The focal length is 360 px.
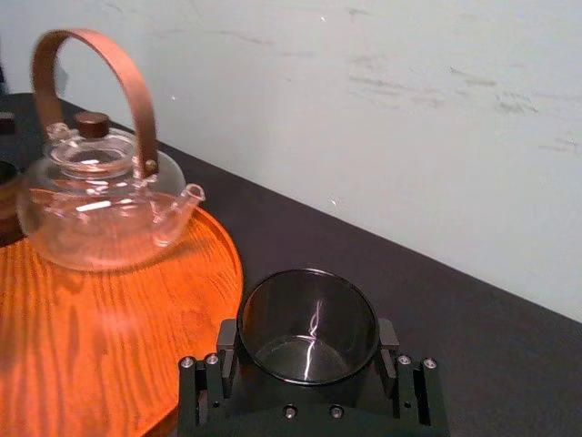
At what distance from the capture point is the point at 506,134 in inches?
12.27

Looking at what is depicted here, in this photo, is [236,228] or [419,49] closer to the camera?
[419,49]

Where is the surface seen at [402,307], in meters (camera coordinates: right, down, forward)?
(0.099, 0.076, 0.325)

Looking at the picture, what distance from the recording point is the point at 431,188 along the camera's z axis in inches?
14.60

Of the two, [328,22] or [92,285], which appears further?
[328,22]

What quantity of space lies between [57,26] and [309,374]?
78.1 cm

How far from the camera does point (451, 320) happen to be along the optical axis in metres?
0.317

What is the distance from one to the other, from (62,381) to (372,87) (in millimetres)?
359

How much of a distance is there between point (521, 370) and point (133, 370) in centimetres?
29.1

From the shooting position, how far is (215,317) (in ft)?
0.938

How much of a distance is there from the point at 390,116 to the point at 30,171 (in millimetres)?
340

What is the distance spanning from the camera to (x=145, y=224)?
0.985ft

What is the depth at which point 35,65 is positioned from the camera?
291 mm

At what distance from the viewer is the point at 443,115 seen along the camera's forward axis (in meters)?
0.335

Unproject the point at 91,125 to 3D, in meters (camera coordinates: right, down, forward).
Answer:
(-0.164, -0.081, 0.290)

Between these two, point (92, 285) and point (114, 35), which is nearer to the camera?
point (92, 285)

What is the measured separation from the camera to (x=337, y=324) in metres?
0.201
